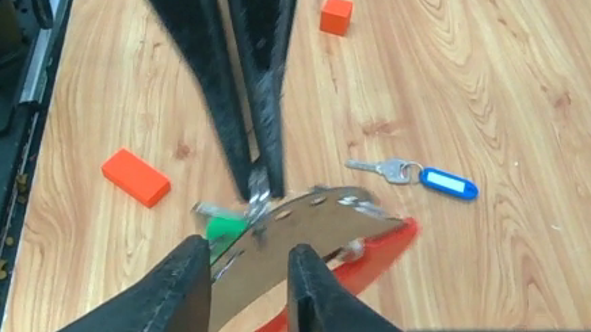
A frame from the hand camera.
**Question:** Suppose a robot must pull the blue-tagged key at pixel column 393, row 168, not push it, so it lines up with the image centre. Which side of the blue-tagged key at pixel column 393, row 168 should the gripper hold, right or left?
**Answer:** left

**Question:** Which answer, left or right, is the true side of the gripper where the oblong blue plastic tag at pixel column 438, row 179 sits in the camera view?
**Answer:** right

